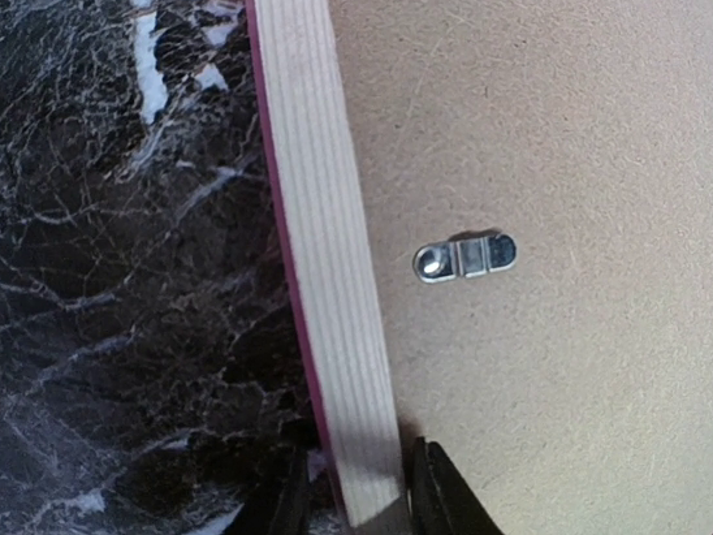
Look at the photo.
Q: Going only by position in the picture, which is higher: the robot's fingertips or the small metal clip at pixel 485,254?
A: The small metal clip at pixel 485,254.
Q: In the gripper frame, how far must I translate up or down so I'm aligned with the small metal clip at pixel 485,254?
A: Up 0.040 m.
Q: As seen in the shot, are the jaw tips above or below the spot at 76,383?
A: Below.
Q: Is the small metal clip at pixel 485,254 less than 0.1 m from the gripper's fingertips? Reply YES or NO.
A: YES.
